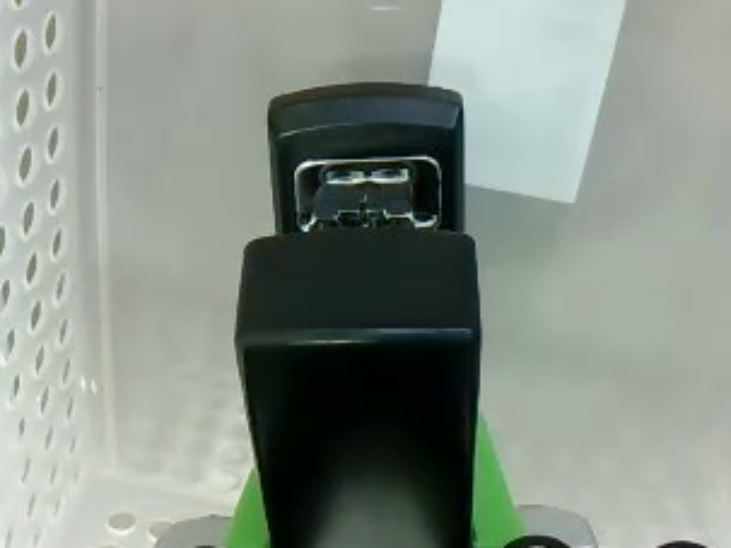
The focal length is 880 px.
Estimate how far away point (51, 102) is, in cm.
17.1
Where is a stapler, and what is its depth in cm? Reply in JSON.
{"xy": [365, 421], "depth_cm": 9.5}
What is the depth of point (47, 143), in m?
0.171
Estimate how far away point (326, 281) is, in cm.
9.4
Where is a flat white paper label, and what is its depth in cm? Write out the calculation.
Location: (534, 71)
Edges: (433, 55), (604, 89)
Span in pixels = √((604 − 433)² + (89 − 55)²) = 174 px
Physical span ≈ 3.5 cm
Distance from the camera = focal length × physical span / span in pixels = 880 × 3.5 / 174 = 17.7 cm
